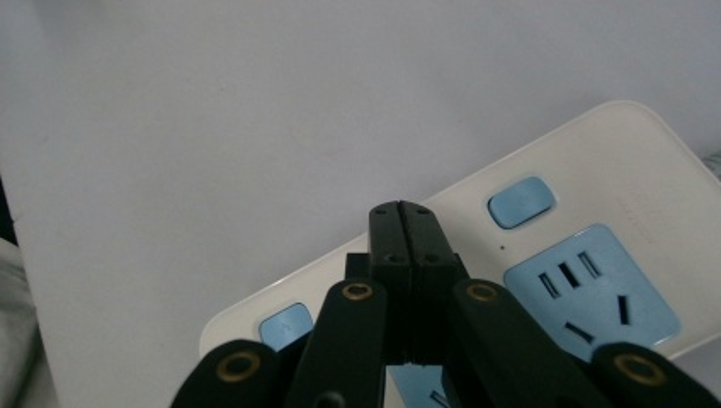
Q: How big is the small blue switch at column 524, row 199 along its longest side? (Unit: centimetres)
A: 1.8
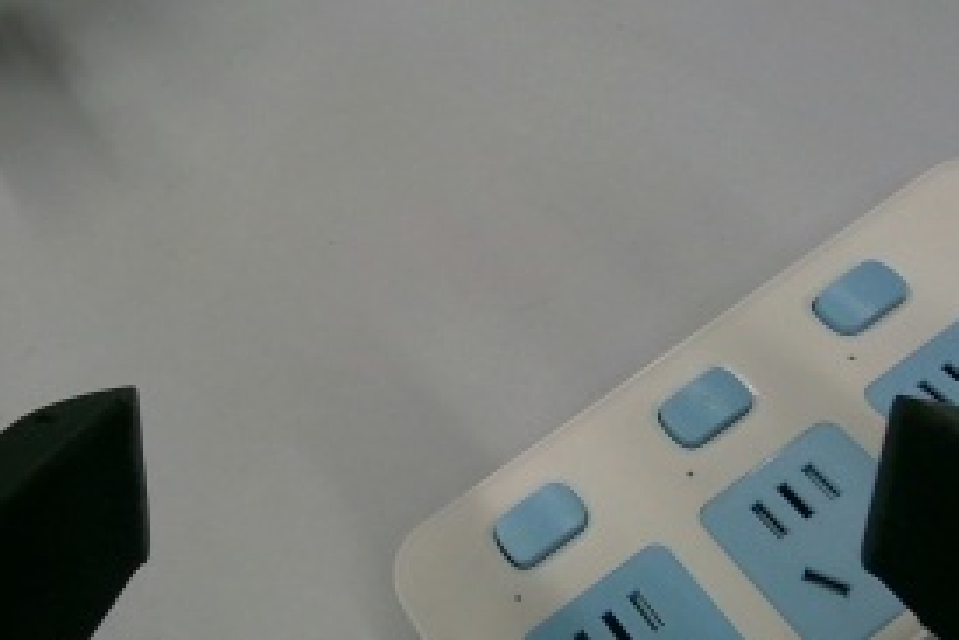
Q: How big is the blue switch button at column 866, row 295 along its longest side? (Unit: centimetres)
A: 1.8
